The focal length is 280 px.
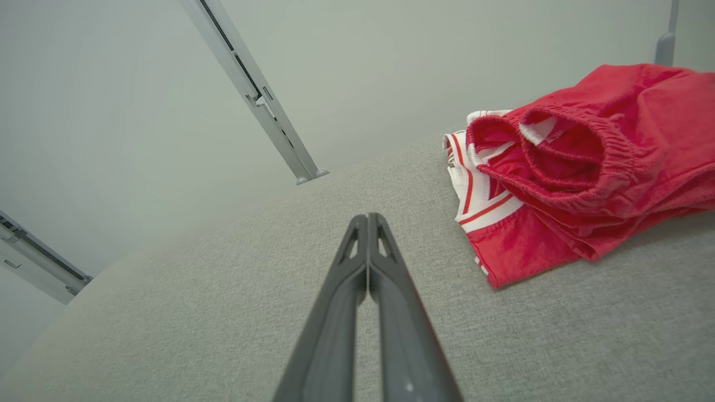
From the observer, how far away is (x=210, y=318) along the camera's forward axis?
0.281 m

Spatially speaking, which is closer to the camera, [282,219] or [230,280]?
[230,280]

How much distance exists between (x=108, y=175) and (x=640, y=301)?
3.750 ft

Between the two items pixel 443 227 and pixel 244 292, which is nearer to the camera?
pixel 443 227

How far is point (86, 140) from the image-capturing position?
0.753m

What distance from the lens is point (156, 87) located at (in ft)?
2.239

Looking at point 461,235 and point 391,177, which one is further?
point 391,177

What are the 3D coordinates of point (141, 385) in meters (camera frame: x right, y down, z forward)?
(-0.207, 0.179, 0.253)

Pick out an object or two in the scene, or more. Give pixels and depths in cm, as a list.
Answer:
- red shorts (642, 111): 16.6 cm
- small white tag (537, 132): 19.0 cm

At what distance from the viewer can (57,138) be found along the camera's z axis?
0.746 meters

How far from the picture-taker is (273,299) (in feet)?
0.867

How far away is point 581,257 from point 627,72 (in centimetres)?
15.6

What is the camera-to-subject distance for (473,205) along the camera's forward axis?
22.5 centimetres

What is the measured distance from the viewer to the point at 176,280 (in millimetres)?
377

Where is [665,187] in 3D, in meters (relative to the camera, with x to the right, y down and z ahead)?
(0.174, -0.007, 0.146)

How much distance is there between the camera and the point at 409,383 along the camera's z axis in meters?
0.053

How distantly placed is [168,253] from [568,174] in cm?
56.3

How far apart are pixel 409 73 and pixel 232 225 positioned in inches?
20.59
